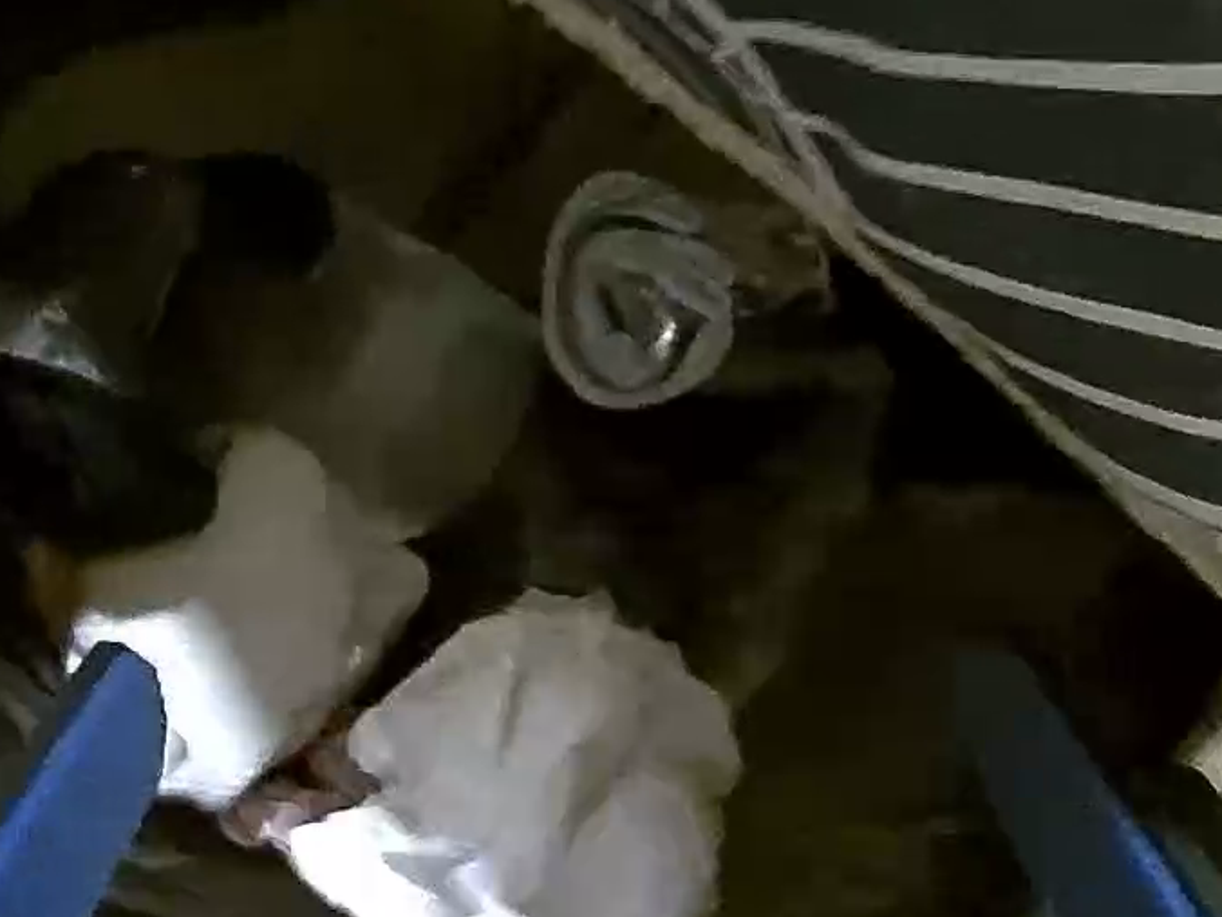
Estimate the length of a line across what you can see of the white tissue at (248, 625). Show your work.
Real size ≈ 4.4 cm
Opposite edges: (176, 542), (328, 717)
Apparent size = sqrt((328 - 176)^2 + (717 - 542)^2) = 232 px
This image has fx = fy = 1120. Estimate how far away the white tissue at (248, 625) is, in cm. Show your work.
Depth = focal length * real size / apparent size = 1120 * 4.4 / 232 = 21.2 cm
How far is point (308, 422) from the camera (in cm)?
23.1
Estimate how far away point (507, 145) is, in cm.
25.2
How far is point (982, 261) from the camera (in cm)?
8.2
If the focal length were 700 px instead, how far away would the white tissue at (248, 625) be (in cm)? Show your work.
Depth = focal length * real size / apparent size = 700 * 4.4 / 232 = 13.3 cm
